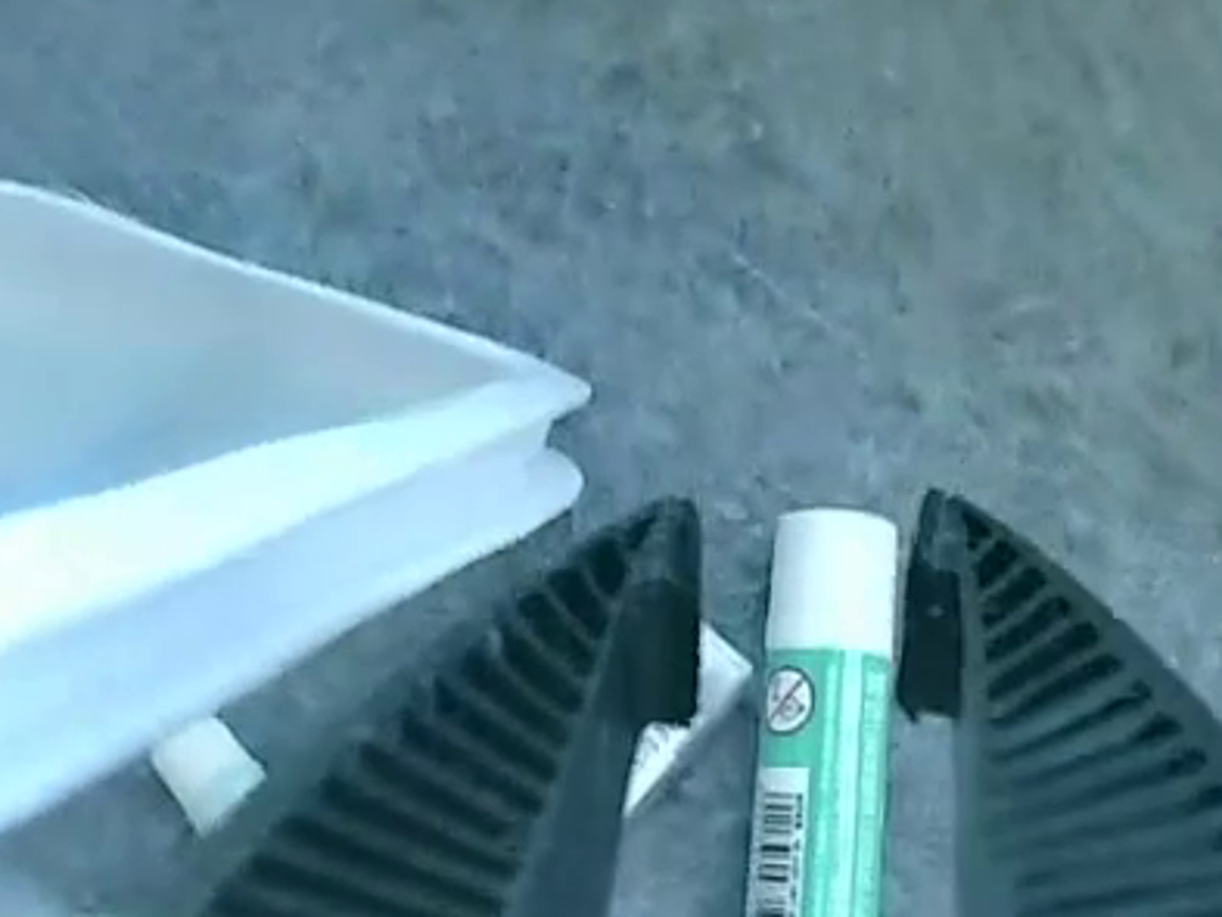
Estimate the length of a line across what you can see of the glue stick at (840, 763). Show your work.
Actual size ≈ 2.0 cm
Edge pixels: (758, 760), (889, 766)
Size in pixels = √((889 − 758)² + (766 − 760)²) = 131 px
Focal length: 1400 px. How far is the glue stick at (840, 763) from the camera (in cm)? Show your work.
Depth = focal length × actual size ÷ size in pixels = 1400 × 2.0 ÷ 131 = 21.4 cm
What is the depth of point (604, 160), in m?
0.272
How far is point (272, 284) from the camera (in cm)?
25.8
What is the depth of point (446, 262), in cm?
26.2
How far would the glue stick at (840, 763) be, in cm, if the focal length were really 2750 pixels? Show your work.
Depth = focal length × actual size ÷ size in pixels = 2750 × 2.0 ÷ 131 = 42.0 cm
